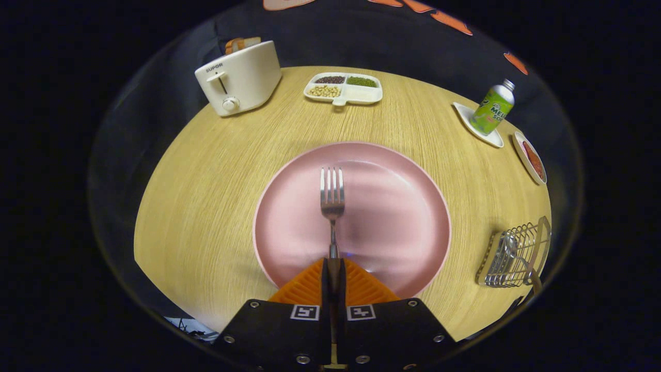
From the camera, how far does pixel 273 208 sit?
17.6cm

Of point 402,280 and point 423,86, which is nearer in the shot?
point 402,280

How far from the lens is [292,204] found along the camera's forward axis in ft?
0.613

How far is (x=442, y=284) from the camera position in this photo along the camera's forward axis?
0.480 feet

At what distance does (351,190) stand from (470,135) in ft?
1.025

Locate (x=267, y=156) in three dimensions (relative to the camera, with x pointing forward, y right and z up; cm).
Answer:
(23.3, -10.0, 6.3)

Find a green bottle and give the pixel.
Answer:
(493,108)

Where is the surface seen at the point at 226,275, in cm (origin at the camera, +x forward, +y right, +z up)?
(15.9, -14.0, -12.1)

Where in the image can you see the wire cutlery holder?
(516,255)

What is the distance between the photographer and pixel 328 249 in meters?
0.169

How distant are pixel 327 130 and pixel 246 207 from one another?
7.04 inches

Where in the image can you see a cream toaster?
(238,77)

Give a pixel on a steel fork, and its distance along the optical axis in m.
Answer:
(331, 201), 0.179 m

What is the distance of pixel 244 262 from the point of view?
167 mm

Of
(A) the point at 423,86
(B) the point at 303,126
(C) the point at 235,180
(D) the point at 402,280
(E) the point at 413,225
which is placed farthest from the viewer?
(A) the point at 423,86

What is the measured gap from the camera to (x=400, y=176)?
0.198m

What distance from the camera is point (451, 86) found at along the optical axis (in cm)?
39.4

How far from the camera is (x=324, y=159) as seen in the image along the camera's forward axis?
0.201 m

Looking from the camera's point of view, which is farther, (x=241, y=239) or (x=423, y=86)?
(x=423, y=86)

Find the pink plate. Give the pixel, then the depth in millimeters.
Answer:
(403,217), 180 millimeters

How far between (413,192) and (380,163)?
0.195ft

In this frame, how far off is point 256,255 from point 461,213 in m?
0.257

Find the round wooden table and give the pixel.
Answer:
(207,207)
